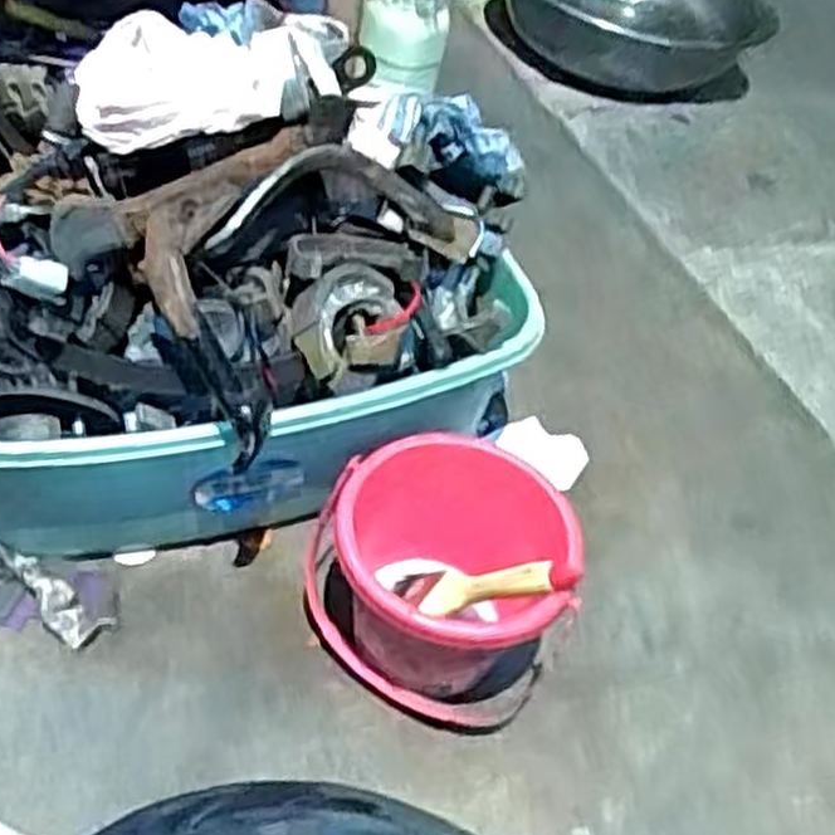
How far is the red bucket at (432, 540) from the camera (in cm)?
66.3
